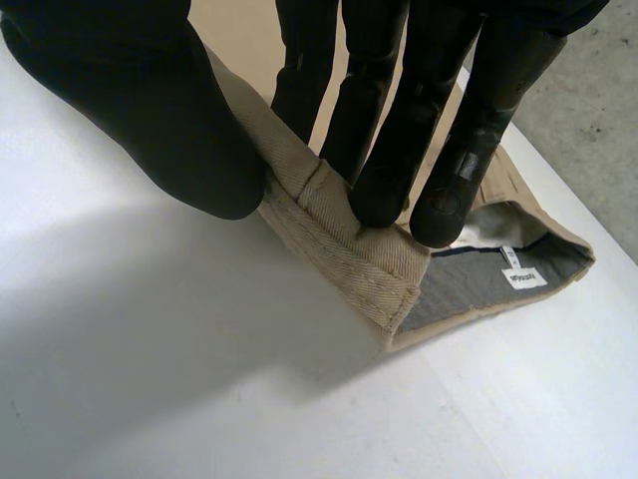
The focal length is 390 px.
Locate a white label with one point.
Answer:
(520,277)

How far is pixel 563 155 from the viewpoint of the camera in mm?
606

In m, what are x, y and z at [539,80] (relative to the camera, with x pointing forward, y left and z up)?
(0.604, -0.348, 0.242)

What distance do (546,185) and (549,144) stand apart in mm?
88

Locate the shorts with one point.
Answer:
(349,254)

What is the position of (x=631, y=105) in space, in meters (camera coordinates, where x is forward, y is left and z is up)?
(0.541, -0.440, 0.182)

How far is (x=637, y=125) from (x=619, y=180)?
77mm

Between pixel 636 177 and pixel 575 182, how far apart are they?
73 mm

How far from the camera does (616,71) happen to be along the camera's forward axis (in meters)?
0.543

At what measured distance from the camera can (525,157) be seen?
586mm

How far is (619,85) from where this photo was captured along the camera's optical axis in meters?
0.544

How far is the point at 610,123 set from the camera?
560 millimetres

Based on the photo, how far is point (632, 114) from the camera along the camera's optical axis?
0.543 metres

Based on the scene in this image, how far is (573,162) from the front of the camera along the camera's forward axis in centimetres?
60.0

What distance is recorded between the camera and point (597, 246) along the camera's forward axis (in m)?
0.537
